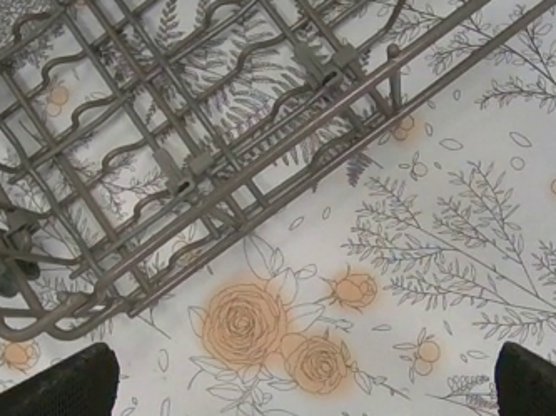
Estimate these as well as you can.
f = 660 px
Looking down the gripper's axis, the fingertips are behind the rack at column 102, row 65 by 20 cm.
For the fingers to line up with the rack at column 102, row 65, the hand should shift 10 cm to the left.
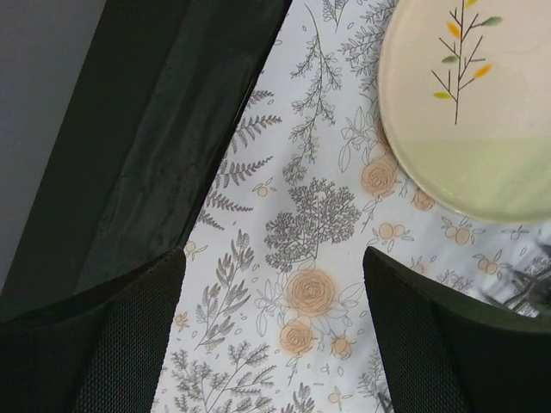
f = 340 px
Looking down the gripper's axis, the fingertips are behind the plate at column 466, row 64 by 16 cm.
For the fingers to line up with the plate at column 466, row 64, the hand should shift 14 cm to the right.
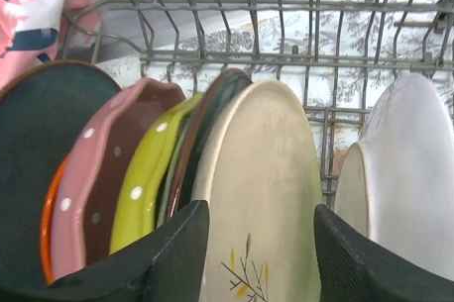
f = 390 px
Looking down the gripper's axis, the fingertips are behind the pink dotted plate at column 107, row 142 by 6 cm.
For the fingers to line up with the pink dotted plate at column 107, row 142, the hand should shift 8 cm to the left.
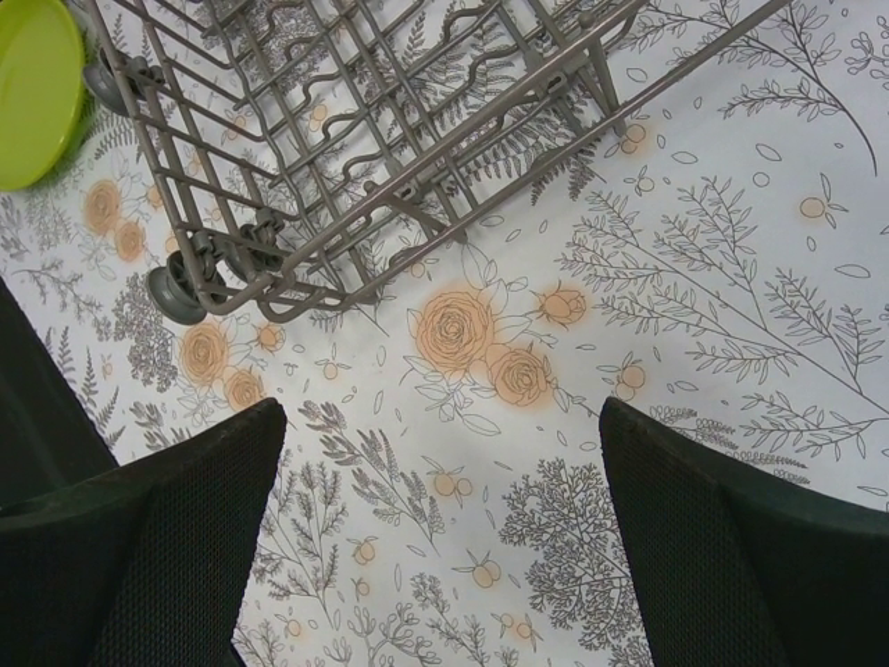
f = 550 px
Looking down the gripper's axis, the fingertips are behind the dish rack at column 288, row 193 by 19 cm.
For the fingers to line up with the dish rack at column 288, row 193, the hand should shift 9 cm to the left.
